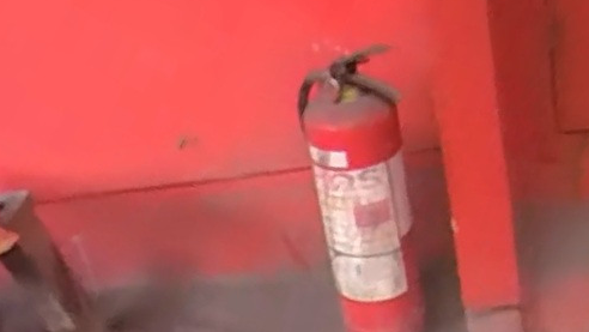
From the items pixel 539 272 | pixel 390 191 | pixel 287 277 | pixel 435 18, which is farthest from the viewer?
pixel 287 277

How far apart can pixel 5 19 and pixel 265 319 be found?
2.325 feet

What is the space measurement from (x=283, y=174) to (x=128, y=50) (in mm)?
360

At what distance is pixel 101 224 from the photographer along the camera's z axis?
59.55 inches

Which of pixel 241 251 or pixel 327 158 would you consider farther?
pixel 241 251

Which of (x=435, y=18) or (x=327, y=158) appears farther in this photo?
(x=435, y=18)

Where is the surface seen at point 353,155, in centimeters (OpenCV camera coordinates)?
(8.1, -1.5, 107.5)

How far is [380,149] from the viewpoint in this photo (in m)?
1.07

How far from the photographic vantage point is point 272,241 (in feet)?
4.74

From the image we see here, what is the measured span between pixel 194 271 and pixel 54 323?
283 millimetres

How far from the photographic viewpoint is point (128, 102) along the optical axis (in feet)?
4.86

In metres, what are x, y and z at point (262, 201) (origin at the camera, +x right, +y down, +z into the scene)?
(-0.056, 0.064, 1.425)

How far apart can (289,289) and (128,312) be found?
28.9 cm

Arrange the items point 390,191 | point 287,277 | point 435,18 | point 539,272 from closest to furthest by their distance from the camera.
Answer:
1. point 390,191
2. point 539,272
3. point 435,18
4. point 287,277

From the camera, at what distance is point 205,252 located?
1.49 meters

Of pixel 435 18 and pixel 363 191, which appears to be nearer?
pixel 363 191

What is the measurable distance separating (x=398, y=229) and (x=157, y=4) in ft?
2.04

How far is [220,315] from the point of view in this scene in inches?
55.44

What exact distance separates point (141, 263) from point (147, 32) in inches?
16.63

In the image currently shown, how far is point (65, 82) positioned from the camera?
148.8 centimetres

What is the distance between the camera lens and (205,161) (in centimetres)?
144.6

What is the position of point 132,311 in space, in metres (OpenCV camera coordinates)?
(-0.291, 0.261, 1.449)

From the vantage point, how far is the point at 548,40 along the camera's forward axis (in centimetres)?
131.1
